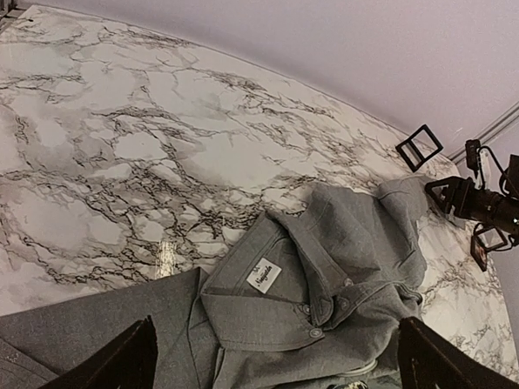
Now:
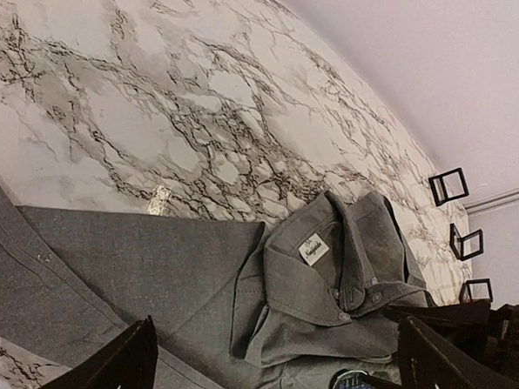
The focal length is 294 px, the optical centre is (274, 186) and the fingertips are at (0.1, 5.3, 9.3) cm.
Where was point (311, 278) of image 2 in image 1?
[260, 308]
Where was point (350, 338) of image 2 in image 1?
[320, 357]
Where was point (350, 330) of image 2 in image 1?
[323, 346]
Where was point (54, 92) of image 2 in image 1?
out of view
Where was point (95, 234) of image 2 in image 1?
[48, 326]
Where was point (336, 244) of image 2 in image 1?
[293, 259]
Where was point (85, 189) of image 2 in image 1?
[30, 290]
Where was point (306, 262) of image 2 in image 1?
[258, 291]
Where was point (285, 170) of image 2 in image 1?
[213, 206]
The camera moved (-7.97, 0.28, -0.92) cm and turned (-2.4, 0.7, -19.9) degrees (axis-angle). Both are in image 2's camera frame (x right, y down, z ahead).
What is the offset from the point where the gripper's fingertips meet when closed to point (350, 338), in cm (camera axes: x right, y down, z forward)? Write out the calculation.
In image 1: (320, 357)
Lens distortion: too large to triangulate
Depth by eye ~ 22.6 cm
Right of the camera ~ 6.6 cm
Down from the camera ~ 13.2 cm
From the fingertips = (right, down, depth) - fingertips = (6.6, 13.2, 22.6) - (0.1, 5.3, 9.3) = (6.5, 7.9, 13.3) cm
Between the fingers? no
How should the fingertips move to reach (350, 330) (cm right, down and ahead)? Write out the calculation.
In image 1: (323, 346)
Lens distortion: too large to triangulate
Depth by eye ~ 24.1 cm
Right of the camera ~ 7.0 cm
Down from the camera ~ 13.1 cm
From the fingertips = (right, down, depth) - fingertips = (7.0, 13.1, 24.1) - (0.1, 5.3, 9.3) = (6.9, 7.8, 14.8) cm
Between the fingers? no
